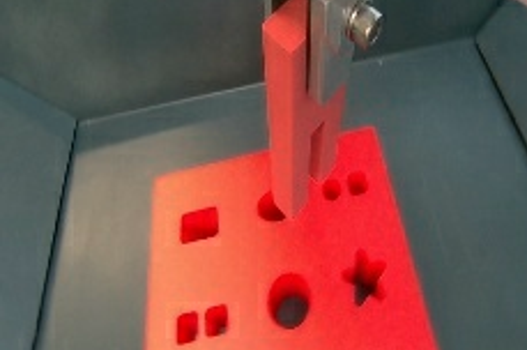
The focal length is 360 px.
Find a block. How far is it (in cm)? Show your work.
Location: (318, 318)
Endpoints: (150, 279), (417, 279)
Span in the image = 417 - 150 = 267 px
Actual span ≈ 23.1 cm
Depth = focal length × actual span / span in the image = 360 × 23.1 / 267 = 31.1 cm
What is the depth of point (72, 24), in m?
0.405
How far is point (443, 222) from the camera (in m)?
0.372
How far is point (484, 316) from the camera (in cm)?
32.9
